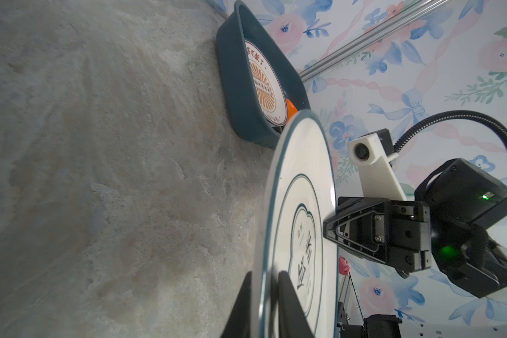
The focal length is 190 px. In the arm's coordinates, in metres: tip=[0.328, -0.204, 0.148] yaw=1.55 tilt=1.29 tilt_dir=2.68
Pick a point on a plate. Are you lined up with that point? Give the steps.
Plate: pixel (293, 249)
Where the gripper would land if lowered vertically: (135, 289)
Offset right in the picture: about 0.023 m
Offset up in the picture: about 0.016 m
Picture right, in the arm's axes = (cos(yaw), sin(yaw)) = (cos(1.55), sin(1.55)) = (0.021, 1.000)
Picture up, in the arm's axes = (-sin(yaw), cos(yaw)) = (-1.000, 0.021)
Move = offset right * picture right + offset up * picture up = 0.023 * (0.021, 1.000) + 0.016 * (-1.000, 0.021) = (-0.016, 0.023) m
Goal = tip + move = (0.328, -0.204) + (-0.016, 0.023) = (0.312, -0.181) m
Length of the move = sqrt((-0.016)^2 + 0.023^2) = 0.028 m
Lined up (within 0.02 m)? 0.028 >= 0.02, so no
